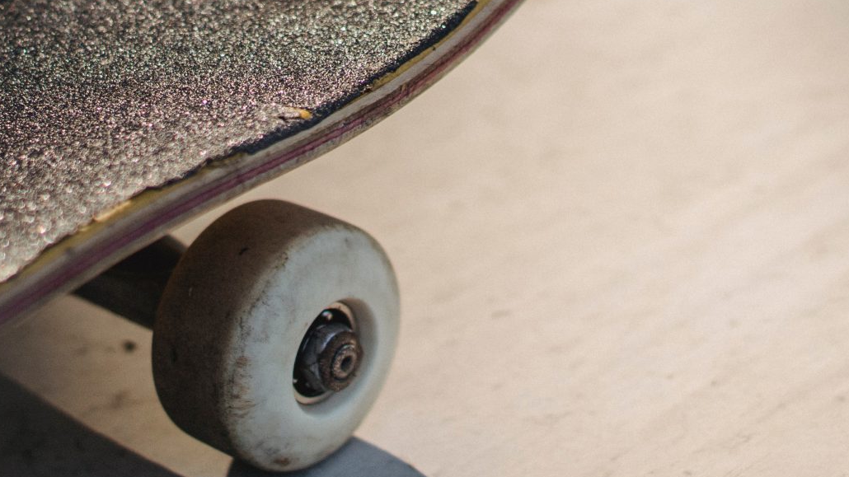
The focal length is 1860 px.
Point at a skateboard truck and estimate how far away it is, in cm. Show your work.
Pixel: (263, 329)
Opposite edges: (95, 278), (386, 371)
Size in the image = sqrt((386 - 95)^2 + (371 - 278)^2) = 305 px
Real size ≈ 5.9 cm
Depth = focal length * real size / size in the image = 1860 * 5.9 / 305 = 36.0 cm
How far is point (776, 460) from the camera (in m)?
0.39
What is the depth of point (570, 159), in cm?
48.5
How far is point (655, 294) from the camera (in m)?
0.44
